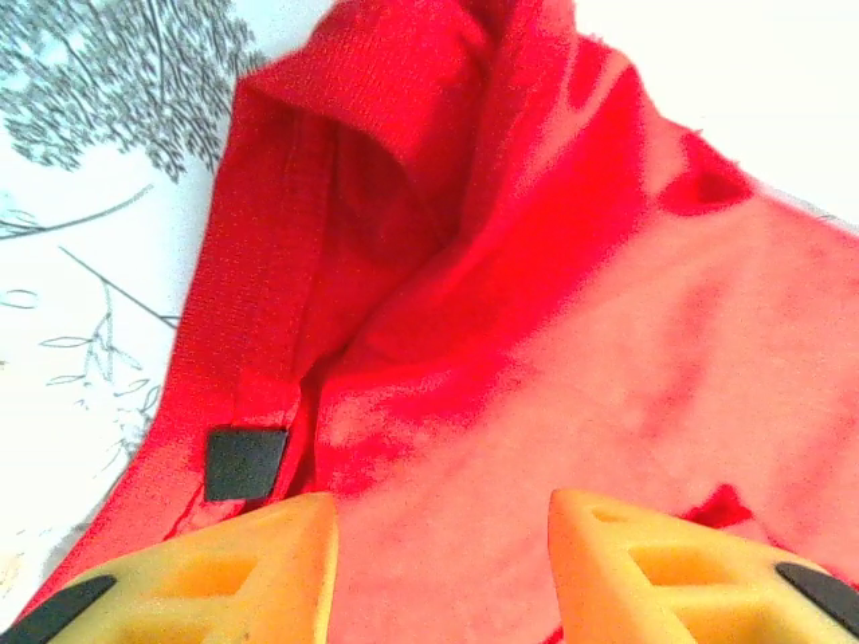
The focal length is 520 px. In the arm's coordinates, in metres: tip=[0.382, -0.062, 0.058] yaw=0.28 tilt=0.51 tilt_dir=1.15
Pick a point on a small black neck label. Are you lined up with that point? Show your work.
Small black neck label: pixel (244, 463)
Where the gripper would land: (394, 456)
Error right in the image: about -0.034 m
Error up in the image: about 0.002 m
Image right, in the arm's axes = (cos(yaw), sin(yaw)) = (cos(0.28), sin(0.28)) = (0.961, 0.276)
Image up, in the arm's axes = (-sin(yaw), cos(yaw)) = (-0.276, 0.961)
Move = error right * image right + error up * image up = -0.034 * (0.961, 0.276) + 0.002 * (-0.276, 0.961) = (-0.033, -0.007) m
Goal = tip + move = (0.382, -0.062) + (-0.033, -0.007) = (0.349, -0.069) m
Length of the move = sqrt((-0.033)^2 + (-0.007)^2) = 0.034 m
Lined up (within 0.02 m)? 0.034 >= 0.02, so no
